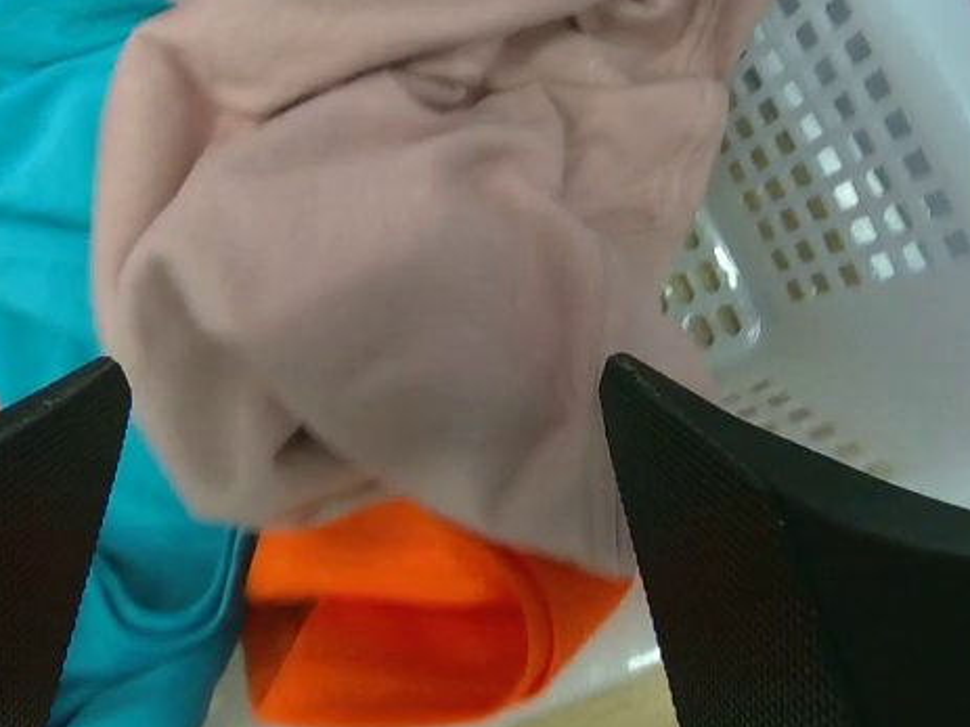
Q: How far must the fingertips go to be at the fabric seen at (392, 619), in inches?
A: 3.2 inches.
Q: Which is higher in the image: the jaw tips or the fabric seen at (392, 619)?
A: The jaw tips.
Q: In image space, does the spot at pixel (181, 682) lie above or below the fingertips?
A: Below.
